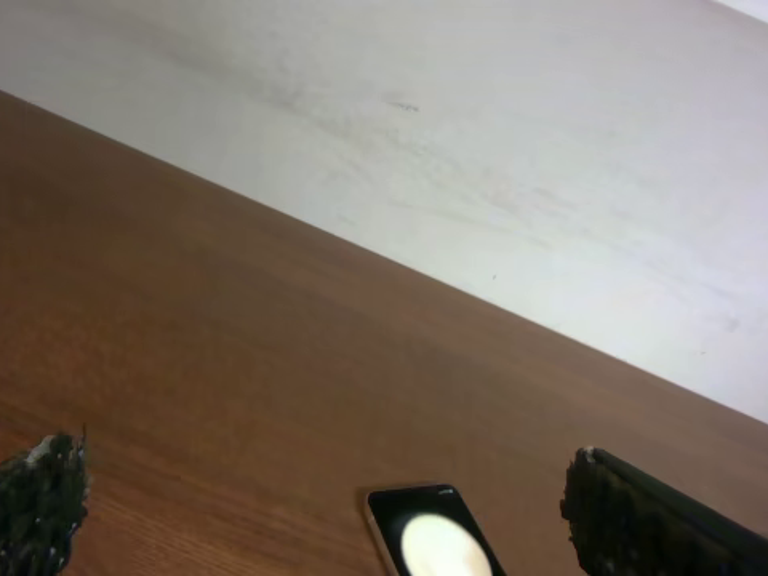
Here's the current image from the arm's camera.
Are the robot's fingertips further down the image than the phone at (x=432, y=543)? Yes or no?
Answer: no
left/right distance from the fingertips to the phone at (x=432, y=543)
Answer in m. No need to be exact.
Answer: 0.06 to the right
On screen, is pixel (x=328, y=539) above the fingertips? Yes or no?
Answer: no
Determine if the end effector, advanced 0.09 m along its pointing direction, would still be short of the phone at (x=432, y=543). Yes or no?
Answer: yes
